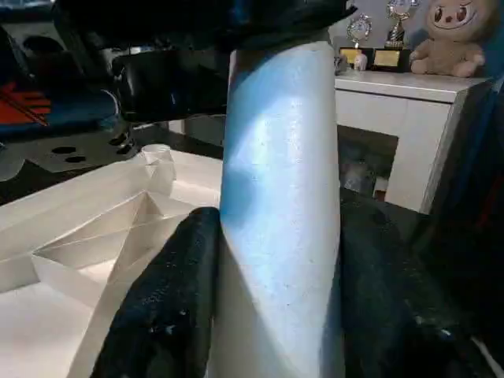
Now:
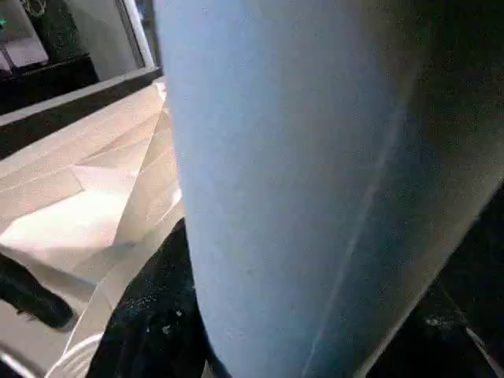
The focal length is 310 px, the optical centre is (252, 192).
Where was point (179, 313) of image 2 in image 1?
on the gripper
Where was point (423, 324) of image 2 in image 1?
on the gripper
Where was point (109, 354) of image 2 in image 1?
on the gripper
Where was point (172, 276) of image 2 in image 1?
on the gripper
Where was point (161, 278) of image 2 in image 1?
on the gripper
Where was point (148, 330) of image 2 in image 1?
on the gripper
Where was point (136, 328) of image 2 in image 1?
on the gripper
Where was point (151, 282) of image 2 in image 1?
on the gripper
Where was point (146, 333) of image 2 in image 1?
on the gripper
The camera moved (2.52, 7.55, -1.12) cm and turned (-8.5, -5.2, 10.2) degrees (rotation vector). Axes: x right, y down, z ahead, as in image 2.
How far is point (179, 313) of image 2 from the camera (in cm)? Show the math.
Same point in image 1: it moves with the camera, so can't triangulate
Depth ≈ 7.4 cm
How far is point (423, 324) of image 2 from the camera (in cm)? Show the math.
Same point in image 1: it moves with the camera, so can't triangulate
Depth ≈ 7.0 cm
